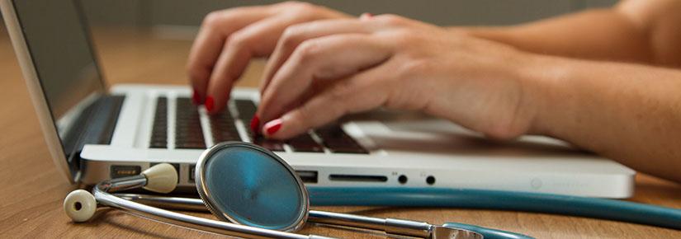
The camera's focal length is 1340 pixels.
Give me the range from the camera to the stethoscope chest piece near (251, 187). Measure in cm.
Answer: 50.0 centimeters
Along the viewing direction, how far away is the spot at (650, 120) in cm?
Answer: 62.8 centimeters
Give me the range from the camera to the spot at (292, 43). Measure in cm.
Answer: 67.2 centimeters
The spot at (519, 87) — depth in cm?
Answer: 64.9 centimeters
